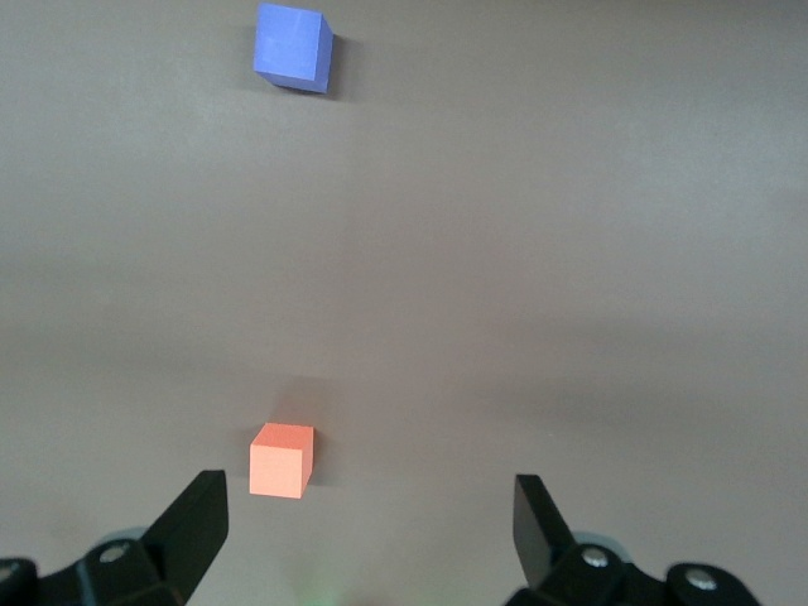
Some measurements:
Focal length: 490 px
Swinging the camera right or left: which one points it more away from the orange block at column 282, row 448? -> right
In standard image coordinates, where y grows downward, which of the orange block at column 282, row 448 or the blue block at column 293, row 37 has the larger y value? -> the orange block
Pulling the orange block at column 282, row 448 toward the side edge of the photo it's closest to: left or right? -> left
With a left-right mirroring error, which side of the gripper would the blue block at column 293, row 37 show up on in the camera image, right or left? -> right
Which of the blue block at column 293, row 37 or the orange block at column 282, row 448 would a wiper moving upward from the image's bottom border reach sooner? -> the orange block
